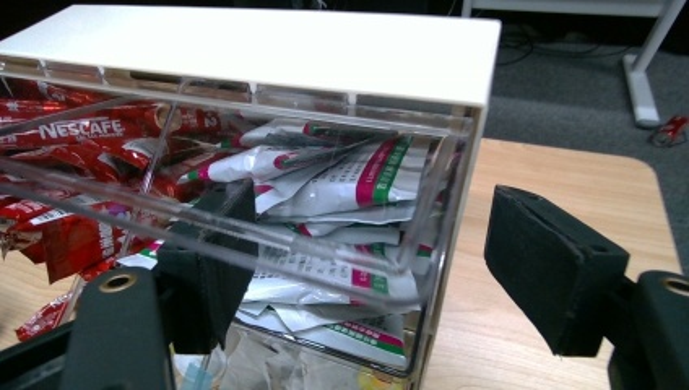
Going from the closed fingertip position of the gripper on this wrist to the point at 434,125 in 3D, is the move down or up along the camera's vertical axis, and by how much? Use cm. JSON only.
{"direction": "up", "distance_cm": 3.2}

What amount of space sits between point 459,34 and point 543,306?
113mm

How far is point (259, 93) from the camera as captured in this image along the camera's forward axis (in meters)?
0.148

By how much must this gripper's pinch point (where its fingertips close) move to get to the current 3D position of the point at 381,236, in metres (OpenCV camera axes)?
(0.007, 0.011, 0.041)

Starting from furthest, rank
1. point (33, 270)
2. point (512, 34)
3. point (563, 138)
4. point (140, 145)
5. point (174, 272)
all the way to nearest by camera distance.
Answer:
point (512, 34) > point (563, 138) > point (33, 270) > point (140, 145) > point (174, 272)

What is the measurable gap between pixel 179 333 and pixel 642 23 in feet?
7.586

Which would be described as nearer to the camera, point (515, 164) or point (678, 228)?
point (515, 164)

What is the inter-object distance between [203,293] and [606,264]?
3.06 inches

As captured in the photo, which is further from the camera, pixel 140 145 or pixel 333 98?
pixel 140 145

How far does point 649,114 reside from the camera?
1313mm

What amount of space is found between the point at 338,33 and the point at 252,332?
13.1cm

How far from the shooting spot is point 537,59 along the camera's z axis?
1693 mm

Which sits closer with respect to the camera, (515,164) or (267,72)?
(267,72)

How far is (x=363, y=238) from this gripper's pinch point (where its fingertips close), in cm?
4.4

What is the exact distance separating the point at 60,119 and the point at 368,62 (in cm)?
16.9

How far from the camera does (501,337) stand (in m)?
0.304

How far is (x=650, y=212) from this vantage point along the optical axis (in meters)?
0.367

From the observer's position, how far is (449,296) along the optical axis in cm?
33.2

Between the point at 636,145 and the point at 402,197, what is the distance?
5.108 ft

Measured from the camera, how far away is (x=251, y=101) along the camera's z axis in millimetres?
153

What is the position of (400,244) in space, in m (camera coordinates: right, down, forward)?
(0.024, 0.021, 0.149)

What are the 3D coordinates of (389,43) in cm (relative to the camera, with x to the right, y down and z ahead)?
(1.9, -6.4, 14.9)

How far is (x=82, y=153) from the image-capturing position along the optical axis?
15.4 centimetres

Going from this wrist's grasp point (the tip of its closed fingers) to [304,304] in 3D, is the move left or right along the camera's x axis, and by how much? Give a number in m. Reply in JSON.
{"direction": "left", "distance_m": 0.024}

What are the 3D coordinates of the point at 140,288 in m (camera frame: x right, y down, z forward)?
(-0.036, 0.016, 0.062)

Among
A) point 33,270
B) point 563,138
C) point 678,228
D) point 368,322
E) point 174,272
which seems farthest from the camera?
point 563,138

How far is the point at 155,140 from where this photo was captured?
0.589 ft
